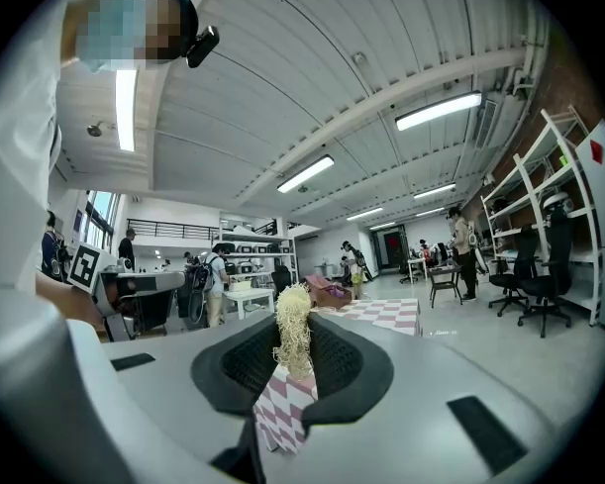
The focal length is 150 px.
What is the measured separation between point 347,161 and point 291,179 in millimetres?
1182

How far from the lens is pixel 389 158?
8.444 feet

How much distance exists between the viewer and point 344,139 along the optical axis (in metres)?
2.075

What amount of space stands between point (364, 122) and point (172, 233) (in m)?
9.183

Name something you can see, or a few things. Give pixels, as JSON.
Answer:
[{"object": "scrubber", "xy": [292, 314]}]

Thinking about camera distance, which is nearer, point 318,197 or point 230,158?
point 230,158

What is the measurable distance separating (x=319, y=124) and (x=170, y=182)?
3.046m

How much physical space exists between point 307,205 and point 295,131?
2.739 m

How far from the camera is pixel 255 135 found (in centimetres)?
181.3

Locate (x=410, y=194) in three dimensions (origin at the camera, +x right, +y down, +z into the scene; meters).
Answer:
(3.589, -1.556, 4.251)

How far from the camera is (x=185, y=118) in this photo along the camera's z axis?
1230 mm

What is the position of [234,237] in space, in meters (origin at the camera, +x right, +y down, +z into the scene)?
(-1.544, -0.109, 3.189)

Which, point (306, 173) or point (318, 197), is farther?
point (318, 197)

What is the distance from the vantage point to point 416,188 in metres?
3.900

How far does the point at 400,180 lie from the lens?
11.221ft

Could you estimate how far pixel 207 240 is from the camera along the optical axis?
758.8 cm

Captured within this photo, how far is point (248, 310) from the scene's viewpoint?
2228mm

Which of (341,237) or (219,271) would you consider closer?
(219,271)
